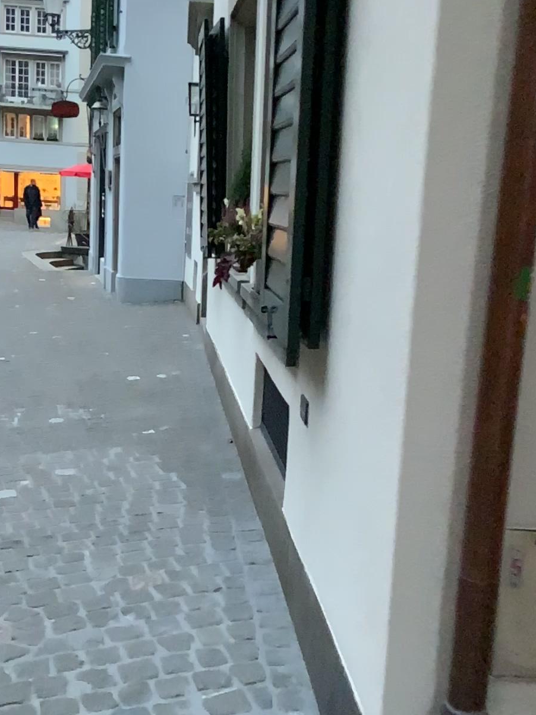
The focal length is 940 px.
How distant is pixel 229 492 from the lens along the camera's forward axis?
3987mm

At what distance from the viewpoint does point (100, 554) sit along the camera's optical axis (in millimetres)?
3324

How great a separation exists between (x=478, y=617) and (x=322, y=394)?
886 mm

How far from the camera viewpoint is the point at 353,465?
2.10 metres

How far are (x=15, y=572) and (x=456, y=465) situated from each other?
197 centimetres

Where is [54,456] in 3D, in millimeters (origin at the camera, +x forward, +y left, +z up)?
(4436, 993, -463)

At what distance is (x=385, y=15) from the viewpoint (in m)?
2.00

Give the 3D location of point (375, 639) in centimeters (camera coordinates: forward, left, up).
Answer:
(191, -22, -57)

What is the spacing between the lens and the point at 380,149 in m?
2.00

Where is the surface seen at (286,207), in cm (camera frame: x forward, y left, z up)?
(246, -5, 39)

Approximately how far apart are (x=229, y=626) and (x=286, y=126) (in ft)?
4.77

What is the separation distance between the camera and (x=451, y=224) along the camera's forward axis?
5.27 ft

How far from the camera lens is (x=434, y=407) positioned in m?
1.69

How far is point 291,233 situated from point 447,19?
931 mm

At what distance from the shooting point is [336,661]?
213 cm

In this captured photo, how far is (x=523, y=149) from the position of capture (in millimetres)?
1525
